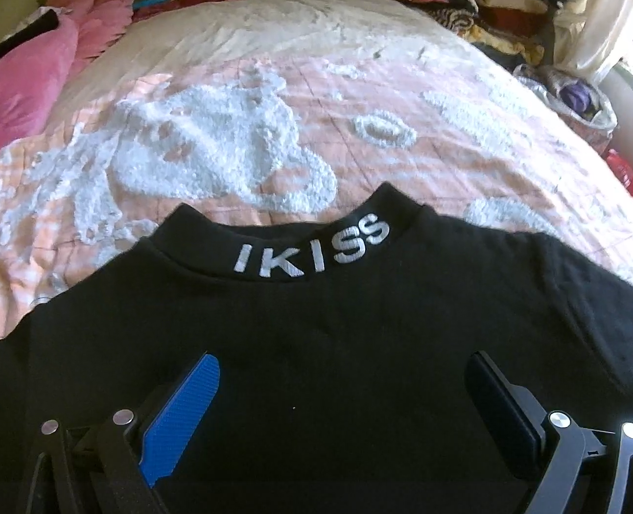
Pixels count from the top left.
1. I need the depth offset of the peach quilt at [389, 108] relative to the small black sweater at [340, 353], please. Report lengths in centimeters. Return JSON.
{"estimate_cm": 15.9}
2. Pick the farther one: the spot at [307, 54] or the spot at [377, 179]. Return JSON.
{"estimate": "spot at [307, 54]"}
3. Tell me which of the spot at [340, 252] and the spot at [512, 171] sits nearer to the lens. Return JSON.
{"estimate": "spot at [340, 252]"}
